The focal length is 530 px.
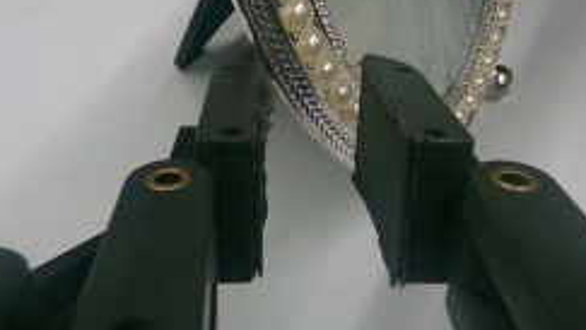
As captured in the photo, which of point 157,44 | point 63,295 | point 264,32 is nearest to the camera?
point 63,295

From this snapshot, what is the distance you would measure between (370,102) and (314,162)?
0.085 metres

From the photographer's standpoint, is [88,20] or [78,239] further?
[88,20]

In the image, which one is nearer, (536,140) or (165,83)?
(536,140)

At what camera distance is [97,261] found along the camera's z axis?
62 mm

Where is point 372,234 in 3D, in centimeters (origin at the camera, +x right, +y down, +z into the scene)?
(2.5, 2.2, 16.8)

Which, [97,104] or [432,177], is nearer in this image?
[432,177]

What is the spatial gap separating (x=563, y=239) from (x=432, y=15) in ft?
0.316

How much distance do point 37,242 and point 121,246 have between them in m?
0.124

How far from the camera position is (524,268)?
62mm

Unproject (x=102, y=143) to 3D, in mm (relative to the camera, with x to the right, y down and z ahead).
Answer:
(-70, -8, 192)

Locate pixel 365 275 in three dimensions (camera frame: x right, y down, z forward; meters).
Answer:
(0.022, 0.033, 0.161)

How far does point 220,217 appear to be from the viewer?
84mm

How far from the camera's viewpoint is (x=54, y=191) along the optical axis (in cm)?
18.1

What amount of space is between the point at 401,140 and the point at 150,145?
5.01 inches

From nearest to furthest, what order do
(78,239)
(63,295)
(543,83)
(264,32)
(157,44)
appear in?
(63,295)
(264,32)
(78,239)
(543,83)
(157,44)

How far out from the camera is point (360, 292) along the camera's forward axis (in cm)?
15.8

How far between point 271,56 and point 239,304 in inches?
3.49

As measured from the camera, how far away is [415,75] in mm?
99

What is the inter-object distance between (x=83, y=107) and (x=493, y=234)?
173 millimetres

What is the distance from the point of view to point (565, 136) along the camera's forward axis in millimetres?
184

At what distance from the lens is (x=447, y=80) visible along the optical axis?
0.534 feet

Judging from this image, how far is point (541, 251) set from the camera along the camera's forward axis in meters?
0.064
